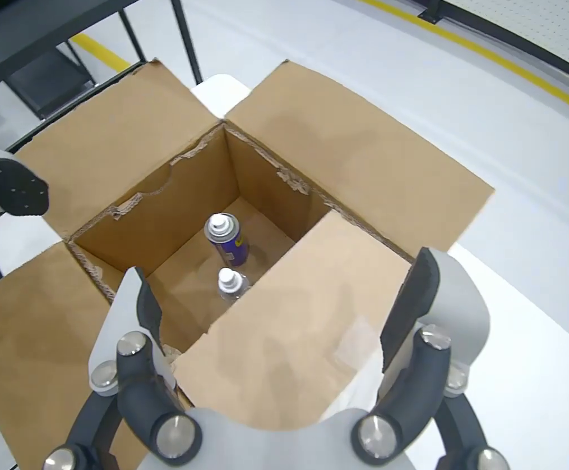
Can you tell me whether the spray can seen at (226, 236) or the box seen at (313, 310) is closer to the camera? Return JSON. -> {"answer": "box"}
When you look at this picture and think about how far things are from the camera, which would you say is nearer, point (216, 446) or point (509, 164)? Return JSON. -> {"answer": "point (216, 446)"}
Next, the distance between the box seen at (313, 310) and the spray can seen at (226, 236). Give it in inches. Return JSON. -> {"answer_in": 6.0}
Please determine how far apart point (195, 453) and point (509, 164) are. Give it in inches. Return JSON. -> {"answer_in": 65.2}
